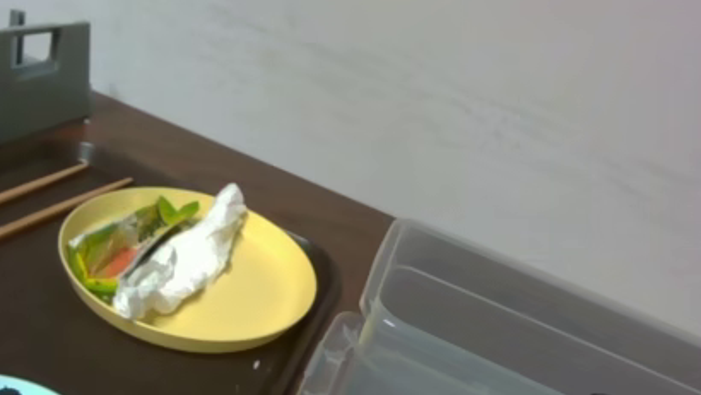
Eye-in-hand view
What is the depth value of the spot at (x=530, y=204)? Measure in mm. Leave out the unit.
594
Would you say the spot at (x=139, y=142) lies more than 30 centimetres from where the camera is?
yes
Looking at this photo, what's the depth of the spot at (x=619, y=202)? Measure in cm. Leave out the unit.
57.7
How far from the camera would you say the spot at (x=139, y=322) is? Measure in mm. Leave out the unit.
313
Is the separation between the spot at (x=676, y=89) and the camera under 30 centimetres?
no
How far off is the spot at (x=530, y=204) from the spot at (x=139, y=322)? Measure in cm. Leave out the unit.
42.3
